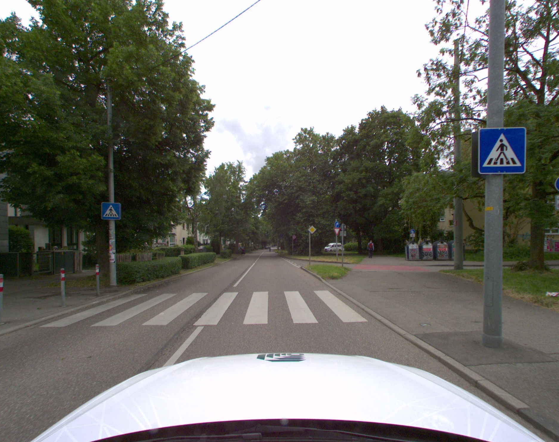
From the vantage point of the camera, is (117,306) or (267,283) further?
(267,283)

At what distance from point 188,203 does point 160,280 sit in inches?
658

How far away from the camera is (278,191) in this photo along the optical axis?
1664 inches

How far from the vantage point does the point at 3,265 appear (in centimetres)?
1263

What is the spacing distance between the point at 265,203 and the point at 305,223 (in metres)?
6.95

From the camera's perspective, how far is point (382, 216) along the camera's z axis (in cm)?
4018

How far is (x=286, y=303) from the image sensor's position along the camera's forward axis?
7.56m

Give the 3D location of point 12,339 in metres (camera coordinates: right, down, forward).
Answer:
(-4.60, 2.01, 4.75)

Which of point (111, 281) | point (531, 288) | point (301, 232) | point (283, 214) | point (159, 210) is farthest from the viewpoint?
point (283, 214)

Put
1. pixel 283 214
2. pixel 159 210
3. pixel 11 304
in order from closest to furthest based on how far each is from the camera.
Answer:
1. pixel 11 304
2. pixel 159 210
3. pixel 283 214

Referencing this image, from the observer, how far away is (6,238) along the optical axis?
1348 cm

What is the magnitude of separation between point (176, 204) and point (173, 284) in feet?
17.9

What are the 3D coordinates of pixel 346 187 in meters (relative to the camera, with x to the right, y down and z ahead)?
(8.17, -4.01, 35.74)

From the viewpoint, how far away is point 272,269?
18.4 m

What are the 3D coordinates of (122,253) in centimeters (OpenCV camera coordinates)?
(-1171, 238, 2114)

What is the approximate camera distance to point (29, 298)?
26.4 feet

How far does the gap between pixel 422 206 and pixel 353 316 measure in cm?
1011

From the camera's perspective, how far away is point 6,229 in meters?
13.6

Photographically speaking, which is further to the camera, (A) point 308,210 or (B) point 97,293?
(A) point 308,210

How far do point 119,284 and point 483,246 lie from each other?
2986 cm

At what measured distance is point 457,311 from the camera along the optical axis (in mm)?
6046

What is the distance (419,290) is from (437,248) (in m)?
17.5

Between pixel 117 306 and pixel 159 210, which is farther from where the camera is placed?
pixel 159 210
